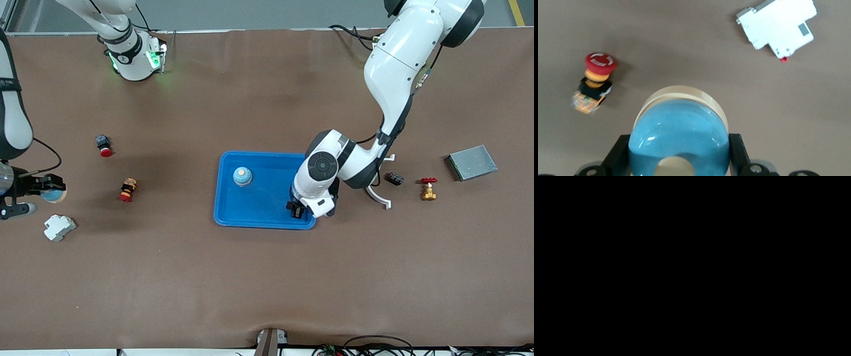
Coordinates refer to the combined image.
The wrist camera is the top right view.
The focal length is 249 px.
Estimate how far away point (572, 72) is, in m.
0.345
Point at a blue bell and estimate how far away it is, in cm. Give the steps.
Location: (680, 153)
Opposite edges: (628, 147), (728, 143)
Size in the image = sqrt((728 - 628)^2 + (147 - 143)^2) = 100 px
True size ≈ 5.5 cm
Depth = focal length * true size / size in the image = 249 * 5.5 / 100 = 13.7 cm
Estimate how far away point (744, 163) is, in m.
0.120
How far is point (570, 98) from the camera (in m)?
0.356
